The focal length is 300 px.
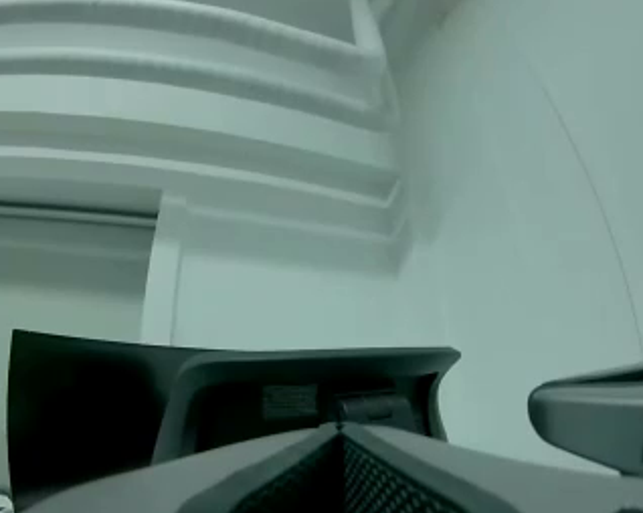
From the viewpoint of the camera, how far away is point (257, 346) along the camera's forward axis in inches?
41.96

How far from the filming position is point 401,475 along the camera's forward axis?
0.07m

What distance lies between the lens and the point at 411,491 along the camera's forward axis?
0.223 ft

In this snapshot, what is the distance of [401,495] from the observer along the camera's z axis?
7.1 cm

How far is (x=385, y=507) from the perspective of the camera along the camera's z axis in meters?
0.07

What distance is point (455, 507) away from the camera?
0.179ft
